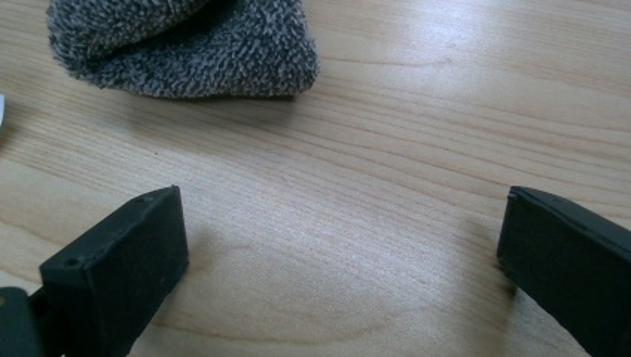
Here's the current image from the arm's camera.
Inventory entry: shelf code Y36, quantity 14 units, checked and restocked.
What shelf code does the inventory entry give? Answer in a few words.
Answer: Shelf code Y36
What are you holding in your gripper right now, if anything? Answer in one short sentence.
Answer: I'm not holding anything; the space between my gripper's fingers is empty.
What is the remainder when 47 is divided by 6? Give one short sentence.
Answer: The remainder is 5.
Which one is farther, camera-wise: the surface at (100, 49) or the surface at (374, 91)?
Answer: surface at (374, 91)
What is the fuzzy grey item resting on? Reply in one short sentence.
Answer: The fuzzy grey item is resting on a light wooden surface.
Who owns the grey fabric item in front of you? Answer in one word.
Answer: Unknown
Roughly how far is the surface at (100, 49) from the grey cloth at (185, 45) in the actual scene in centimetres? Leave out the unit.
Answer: 2.5
